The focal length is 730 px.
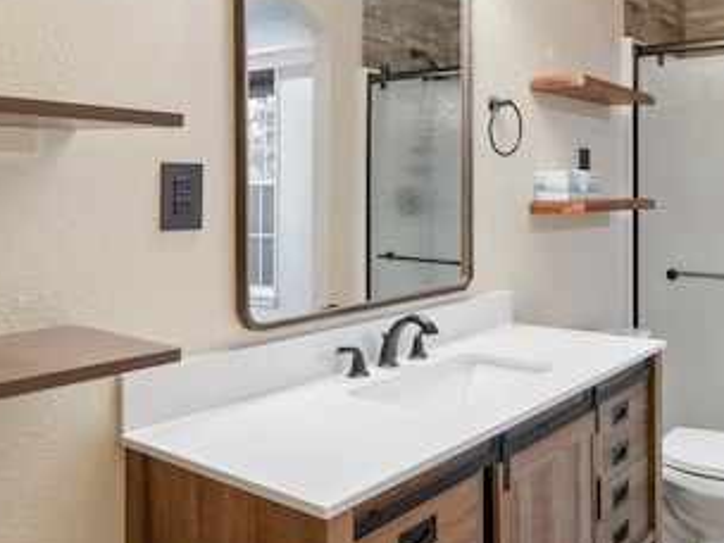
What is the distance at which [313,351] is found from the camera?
161 cm

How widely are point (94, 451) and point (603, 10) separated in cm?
224

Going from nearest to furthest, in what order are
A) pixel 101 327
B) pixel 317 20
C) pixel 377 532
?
pixel 377 532
pixel 101 327
pixel 317 20

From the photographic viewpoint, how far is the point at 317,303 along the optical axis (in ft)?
5.38

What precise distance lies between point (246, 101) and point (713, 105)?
6.62ft

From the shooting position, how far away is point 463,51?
1.96m

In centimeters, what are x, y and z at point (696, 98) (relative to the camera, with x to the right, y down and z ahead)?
(134, -69, 267)

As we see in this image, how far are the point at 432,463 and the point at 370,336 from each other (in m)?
0.60

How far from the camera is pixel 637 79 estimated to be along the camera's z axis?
9.15 ft

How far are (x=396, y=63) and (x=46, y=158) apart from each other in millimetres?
893

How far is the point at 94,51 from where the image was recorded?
127 centimetres

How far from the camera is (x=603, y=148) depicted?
2680mm

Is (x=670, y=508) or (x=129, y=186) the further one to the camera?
(x=670, y=508)

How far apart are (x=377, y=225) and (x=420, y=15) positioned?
567 mm

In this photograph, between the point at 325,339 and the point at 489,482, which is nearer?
the point at 489,482

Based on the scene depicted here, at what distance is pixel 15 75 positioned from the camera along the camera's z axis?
1195 mm

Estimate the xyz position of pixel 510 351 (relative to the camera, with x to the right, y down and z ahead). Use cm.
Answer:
(38, 20, 183)

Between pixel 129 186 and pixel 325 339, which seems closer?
pixel 129 186

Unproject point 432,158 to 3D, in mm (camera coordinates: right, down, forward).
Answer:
(195, -309, 1943)

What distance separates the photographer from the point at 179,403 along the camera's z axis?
1400mm

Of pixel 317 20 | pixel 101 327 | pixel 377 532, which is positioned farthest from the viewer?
pixel 317 20

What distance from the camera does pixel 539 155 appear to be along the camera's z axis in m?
2.31

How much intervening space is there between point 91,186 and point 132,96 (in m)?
0.17
